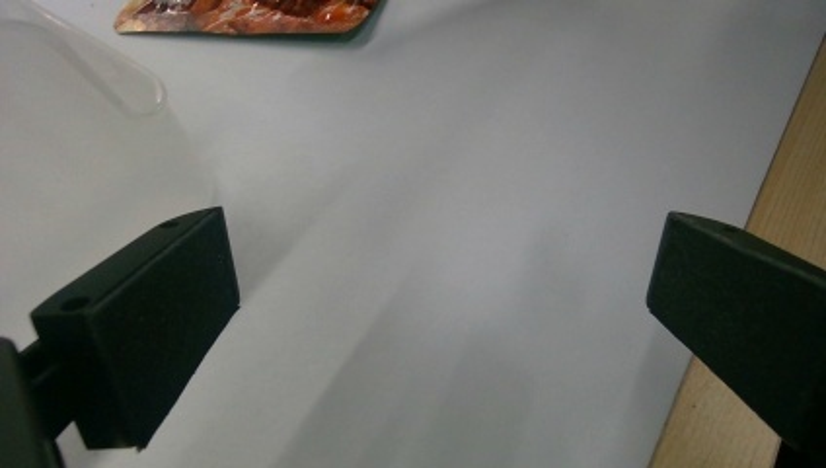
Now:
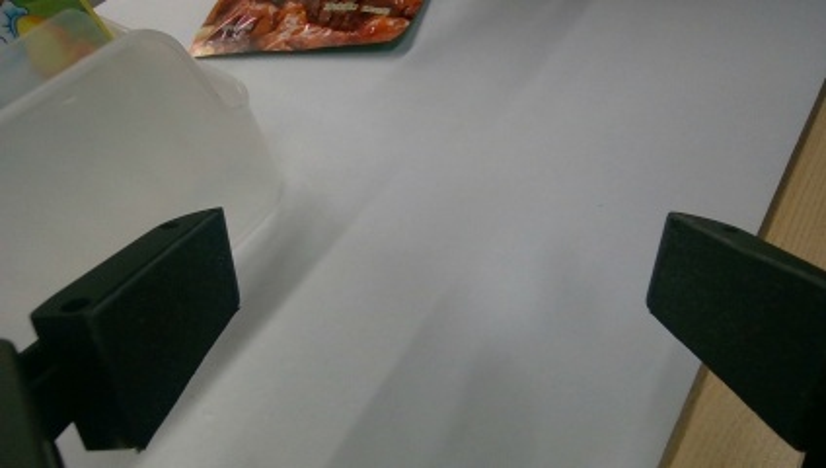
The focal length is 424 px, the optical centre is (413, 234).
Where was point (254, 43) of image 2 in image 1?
[192, 22]
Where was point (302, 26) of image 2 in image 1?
[249, 6]
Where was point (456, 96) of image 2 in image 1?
[417, 99]
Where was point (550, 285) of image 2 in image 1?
[510, 324]
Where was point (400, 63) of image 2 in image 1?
[356, 56]
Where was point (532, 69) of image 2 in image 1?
[499, 74]
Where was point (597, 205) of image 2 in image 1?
[562, 234]
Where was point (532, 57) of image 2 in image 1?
[500, 61]
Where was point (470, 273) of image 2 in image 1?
[424, 308]
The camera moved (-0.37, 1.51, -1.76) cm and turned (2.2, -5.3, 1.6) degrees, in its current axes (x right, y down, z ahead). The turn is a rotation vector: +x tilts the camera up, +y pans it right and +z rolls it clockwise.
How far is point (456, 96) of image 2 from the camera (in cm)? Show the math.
In image 1: (417, 99)
Lens distortion: small
With the camera's turn undone = (417, 99) rotated by (-2.2, 5.3, -1.6) degrees = (453, 116)
Shift in y = 116 - 96 = 20 px
Pixels from centre = 116 - 234 = -118 px
Depth = (focal length * move down - pixels from centre * move ahead) / shift = (424 * 1.51 - (-118) * (-1.76)) / 20 = (640.24 - 207.68) / 20 = 432.56 / 20 = 21.6 cm
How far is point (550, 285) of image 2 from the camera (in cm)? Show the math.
In image 1: (510, 324)
Lens distortion: small
With the camera's turn undone = (510, 324) rotated by (-2.2, 5.3, -1.6) degrees = (556, 340)
Shift in y = 340 - 285 = 55 px
Pixels from centre = 340 - 234 = 106 px
Depth = (focal length * move down - pixels from centre * move ahead) / shift = (424 * 1.51 - 106 * (-1.76)) / 55 = (640.24 - (-186.56)) / 55 = 826.8 / 55 = 15.0 cm
